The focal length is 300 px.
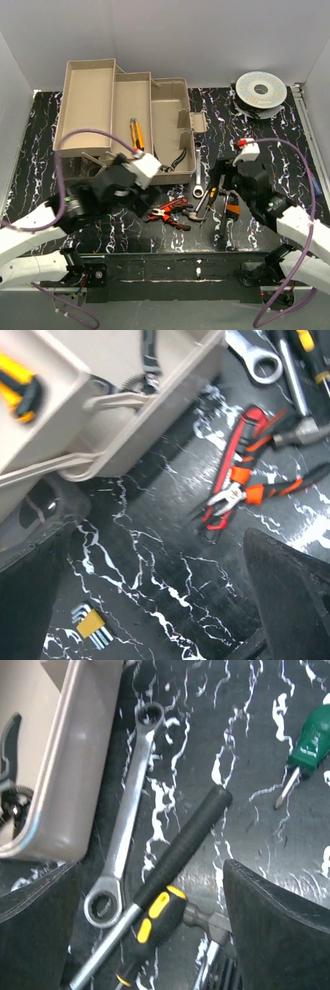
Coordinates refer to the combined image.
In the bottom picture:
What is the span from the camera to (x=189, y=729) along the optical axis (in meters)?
0.311

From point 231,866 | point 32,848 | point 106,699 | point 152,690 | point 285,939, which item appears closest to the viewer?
point 285,939

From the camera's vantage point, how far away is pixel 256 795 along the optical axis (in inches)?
10.82

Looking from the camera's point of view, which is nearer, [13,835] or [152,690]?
[13,835]

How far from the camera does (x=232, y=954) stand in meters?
0.235

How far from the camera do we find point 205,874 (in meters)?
0.262

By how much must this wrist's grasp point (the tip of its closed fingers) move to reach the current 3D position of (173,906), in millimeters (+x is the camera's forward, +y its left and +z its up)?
(88, -14, -44)

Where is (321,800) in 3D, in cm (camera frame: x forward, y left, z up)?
(26.2, -13.5, 2.1)

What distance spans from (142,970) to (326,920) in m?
0.206

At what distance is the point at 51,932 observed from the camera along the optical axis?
103 mm

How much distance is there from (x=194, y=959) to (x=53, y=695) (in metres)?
0.334

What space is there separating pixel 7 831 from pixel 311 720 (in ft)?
1.025

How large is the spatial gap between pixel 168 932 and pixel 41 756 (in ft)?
0.782

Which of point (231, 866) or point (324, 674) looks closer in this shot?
point (231, 866)

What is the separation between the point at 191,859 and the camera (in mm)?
268

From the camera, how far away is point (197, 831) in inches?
10.32

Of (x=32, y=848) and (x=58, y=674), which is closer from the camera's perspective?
(x=32, y=848)

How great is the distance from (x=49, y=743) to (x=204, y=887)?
16.8 centimetres

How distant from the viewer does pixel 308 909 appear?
0.086m

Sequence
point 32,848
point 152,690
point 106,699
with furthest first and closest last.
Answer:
point 152,690 → point 106,699 → point 32,848

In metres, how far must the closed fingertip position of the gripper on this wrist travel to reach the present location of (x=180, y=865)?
0.114

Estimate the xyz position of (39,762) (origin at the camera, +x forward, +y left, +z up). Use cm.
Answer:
(33.2, 14.2, 7.1)

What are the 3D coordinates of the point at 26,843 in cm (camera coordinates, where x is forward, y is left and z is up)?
(18.2, 8.6, -1.1)

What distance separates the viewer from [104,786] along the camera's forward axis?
311mm

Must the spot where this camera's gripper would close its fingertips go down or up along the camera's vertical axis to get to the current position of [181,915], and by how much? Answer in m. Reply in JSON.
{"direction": "down", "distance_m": 0.053}

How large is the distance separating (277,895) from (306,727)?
21.1cm

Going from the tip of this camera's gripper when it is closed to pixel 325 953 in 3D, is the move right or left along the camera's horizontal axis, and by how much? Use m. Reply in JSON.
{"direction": "right", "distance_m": 0.040}
